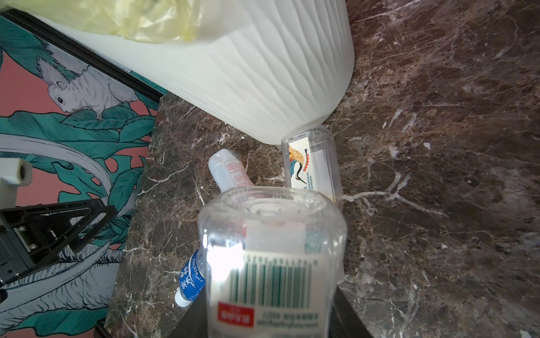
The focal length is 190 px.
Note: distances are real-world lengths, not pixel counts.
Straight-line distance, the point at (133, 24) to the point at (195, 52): 1.7 inches.
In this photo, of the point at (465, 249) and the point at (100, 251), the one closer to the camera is the point at (465, 249).
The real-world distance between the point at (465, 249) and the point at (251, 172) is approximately 11.0 inches.
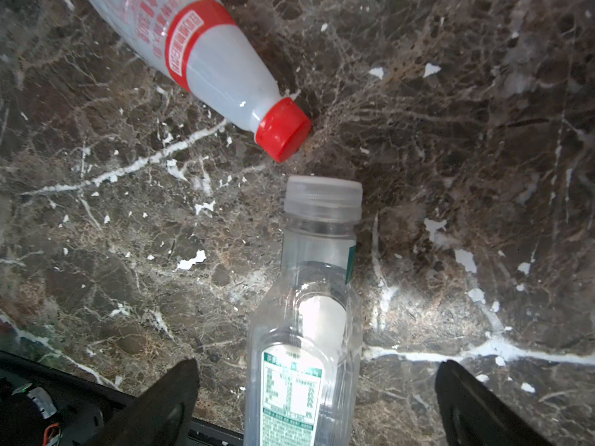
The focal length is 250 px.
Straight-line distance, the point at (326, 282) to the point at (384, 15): 5.4 inches.
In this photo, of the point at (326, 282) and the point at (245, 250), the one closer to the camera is the point at (326, 282).
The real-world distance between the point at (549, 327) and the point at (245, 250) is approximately 7.4 inches.
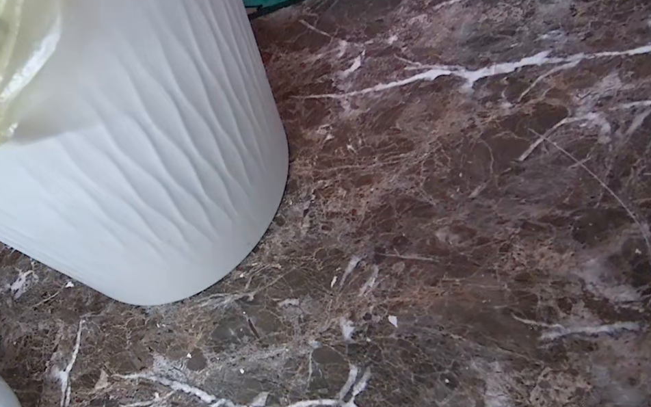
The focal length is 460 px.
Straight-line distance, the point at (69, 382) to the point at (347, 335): 9.1 inches.
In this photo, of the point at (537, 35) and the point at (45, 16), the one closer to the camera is the point at (45, 16).
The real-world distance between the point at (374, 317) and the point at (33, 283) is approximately 12.7 inches.
